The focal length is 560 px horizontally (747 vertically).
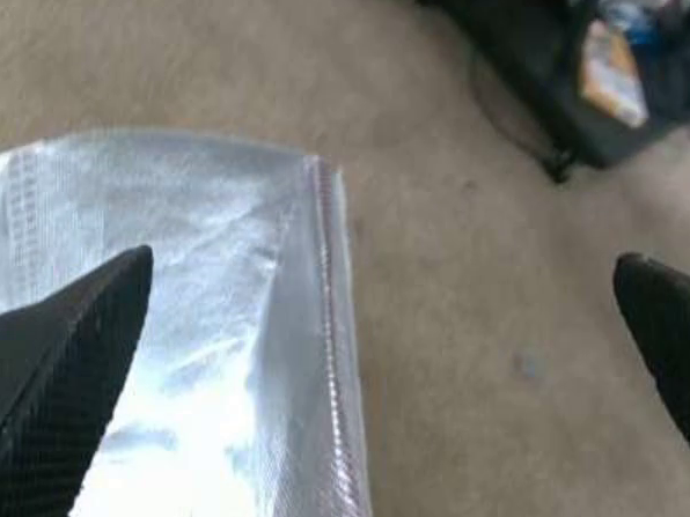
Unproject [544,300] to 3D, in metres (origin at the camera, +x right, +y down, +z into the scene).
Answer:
(0.242, 0.038, 0.690)

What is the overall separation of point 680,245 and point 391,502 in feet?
2.085

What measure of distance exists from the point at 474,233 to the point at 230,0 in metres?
0.402

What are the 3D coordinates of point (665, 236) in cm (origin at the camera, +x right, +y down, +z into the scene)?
(48.7, -2.5, 86.5)

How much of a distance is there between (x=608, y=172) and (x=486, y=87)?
8.55 inches

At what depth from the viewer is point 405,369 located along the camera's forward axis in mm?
559

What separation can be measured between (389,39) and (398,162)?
213 millimetres

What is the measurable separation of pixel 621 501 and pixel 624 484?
0.019m

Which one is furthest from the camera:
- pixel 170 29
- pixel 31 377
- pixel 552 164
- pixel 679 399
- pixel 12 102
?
pixel 552 164

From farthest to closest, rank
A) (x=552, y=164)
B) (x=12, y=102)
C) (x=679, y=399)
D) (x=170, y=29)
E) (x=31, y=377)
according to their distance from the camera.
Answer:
1. (x=552, y=164)
2. (x=170, y=29)
3. (x=12, y=102)
4. (x=679, y=399)
5. (x=31, y=377)

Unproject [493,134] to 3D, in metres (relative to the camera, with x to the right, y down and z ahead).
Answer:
(0.218, -0.136, 0.831)

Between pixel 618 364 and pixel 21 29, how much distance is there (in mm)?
736

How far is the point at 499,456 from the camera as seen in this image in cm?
54.7

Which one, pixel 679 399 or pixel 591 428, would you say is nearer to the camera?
pixel 679 399

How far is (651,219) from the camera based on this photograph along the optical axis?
2.865 feet

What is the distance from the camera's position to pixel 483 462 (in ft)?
1.761

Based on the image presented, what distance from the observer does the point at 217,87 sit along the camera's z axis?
667 mm

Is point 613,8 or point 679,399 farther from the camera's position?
point 613,8

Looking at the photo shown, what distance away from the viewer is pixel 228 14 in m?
0.748

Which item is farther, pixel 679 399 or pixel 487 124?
pixel 487 124

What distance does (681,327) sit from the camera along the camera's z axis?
10.2 cm

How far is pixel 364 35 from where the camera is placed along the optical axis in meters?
0.840

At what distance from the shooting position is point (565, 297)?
706mm
